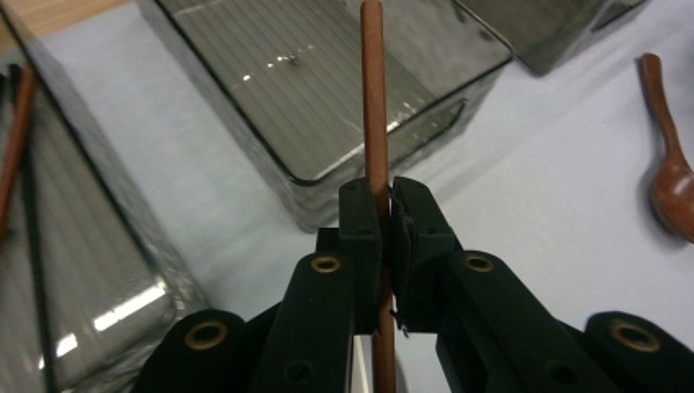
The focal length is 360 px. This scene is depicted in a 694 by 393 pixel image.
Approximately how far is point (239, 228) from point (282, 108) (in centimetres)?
9.8

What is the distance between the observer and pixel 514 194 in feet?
0.83

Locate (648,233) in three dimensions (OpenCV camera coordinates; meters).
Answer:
(0.213, 0.025, 0.248)

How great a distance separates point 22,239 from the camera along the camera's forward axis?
21.7 centimetres

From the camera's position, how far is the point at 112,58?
281mm

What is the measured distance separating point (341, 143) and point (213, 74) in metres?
0.10

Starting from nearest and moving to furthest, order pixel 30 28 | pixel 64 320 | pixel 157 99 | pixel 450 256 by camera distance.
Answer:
pixel 450 256 → pixel 64 320 → pixel 157 99 → pixel 30 28

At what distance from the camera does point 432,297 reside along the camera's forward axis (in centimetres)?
8.1

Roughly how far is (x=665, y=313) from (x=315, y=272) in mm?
268

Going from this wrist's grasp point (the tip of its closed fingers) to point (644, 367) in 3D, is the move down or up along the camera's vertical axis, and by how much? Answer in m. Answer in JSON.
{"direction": "down", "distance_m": 0.017}

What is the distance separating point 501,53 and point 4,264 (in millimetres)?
324

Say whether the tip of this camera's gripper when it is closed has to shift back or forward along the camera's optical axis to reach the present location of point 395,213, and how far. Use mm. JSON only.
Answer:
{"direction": "back", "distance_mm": 17}

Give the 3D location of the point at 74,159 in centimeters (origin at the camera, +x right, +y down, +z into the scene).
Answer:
(-18.7, -2.6, 24.1)

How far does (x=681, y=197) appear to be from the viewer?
0.24 meters

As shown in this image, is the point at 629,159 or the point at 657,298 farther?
the point at 629,159

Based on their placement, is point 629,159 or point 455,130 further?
point 629,159

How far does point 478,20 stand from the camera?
21.6cm

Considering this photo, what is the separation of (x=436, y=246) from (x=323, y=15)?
0.29 metres

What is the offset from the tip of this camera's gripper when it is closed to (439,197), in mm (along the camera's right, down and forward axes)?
(55, -7, 136)

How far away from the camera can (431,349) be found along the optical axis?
209 mm

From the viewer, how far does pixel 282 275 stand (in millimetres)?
221

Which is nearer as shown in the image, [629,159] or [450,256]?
[450,256]

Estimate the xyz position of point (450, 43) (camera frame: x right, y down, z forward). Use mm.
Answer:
(71, -106, 243)

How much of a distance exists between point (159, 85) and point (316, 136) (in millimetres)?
130

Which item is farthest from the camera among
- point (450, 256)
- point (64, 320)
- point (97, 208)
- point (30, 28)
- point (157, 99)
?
point (30, 28)

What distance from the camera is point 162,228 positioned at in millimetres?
228

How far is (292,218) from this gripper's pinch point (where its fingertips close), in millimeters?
132
